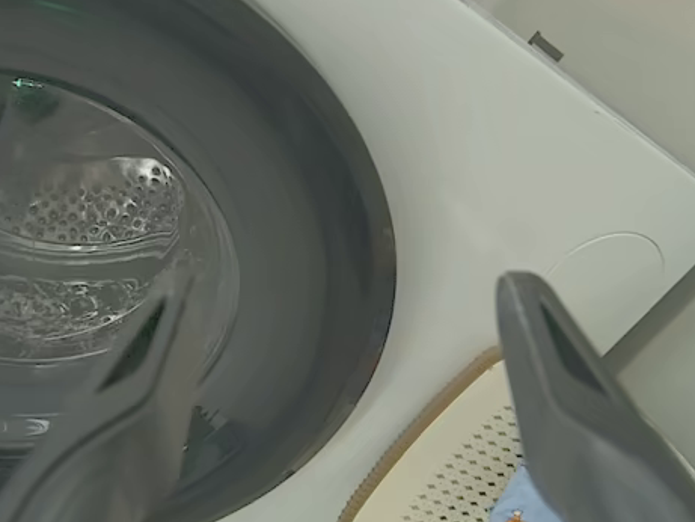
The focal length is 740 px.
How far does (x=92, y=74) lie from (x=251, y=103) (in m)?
0.08

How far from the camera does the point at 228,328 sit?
1.626 feet

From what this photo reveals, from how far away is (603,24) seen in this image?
828 mm

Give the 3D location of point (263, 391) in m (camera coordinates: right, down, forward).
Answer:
(-0.058, 0.088, 0.503)

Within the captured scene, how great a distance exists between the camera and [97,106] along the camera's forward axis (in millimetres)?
401

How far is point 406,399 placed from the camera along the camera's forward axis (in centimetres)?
57.0

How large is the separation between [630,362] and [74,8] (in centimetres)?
49.6

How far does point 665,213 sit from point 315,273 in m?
0.26

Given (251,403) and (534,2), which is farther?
(534,2)

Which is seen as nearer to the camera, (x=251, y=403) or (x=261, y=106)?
(x=261, y=106)

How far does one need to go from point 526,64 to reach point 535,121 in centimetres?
3.8

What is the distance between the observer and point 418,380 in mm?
562

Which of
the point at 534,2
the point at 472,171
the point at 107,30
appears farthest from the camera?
the point at 534,2

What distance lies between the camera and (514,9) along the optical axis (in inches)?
38.51

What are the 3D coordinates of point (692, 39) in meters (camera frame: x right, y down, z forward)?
(0.325, -0.209, 0.712)

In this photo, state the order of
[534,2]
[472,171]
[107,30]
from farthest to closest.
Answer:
1. [534,2]
2. [472,171]
3. [107,30]

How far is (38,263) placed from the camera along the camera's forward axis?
0.49 metres

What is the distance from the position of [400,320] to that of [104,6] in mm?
286

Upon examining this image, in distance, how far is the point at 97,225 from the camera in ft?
1.59

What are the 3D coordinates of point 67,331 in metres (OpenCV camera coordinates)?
(-0.199, 0.049, 0.519)

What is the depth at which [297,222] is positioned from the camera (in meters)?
0.43

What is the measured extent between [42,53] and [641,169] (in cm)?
37.4
